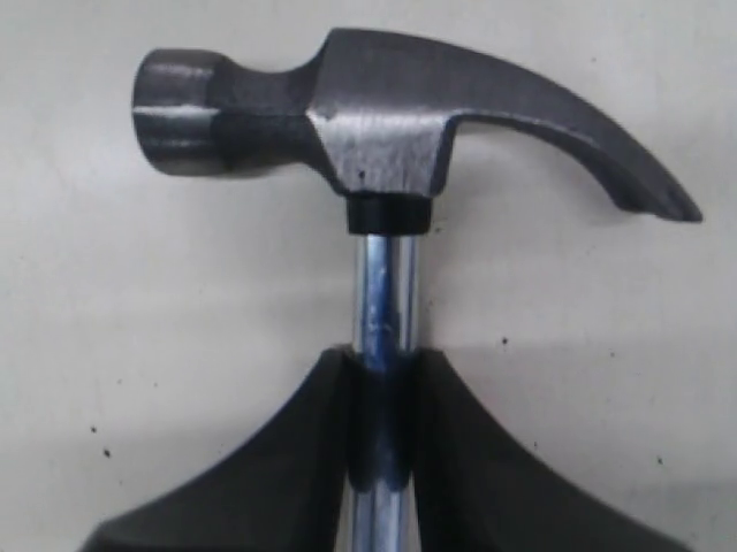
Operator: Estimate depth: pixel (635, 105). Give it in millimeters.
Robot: 112
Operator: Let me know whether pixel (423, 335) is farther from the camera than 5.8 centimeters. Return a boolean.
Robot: true
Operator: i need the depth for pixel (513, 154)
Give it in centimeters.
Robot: 11.8
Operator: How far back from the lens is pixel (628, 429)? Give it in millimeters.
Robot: 121
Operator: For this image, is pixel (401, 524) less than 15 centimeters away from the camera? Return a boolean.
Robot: true
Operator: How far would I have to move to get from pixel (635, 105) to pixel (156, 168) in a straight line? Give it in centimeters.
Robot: 9.5
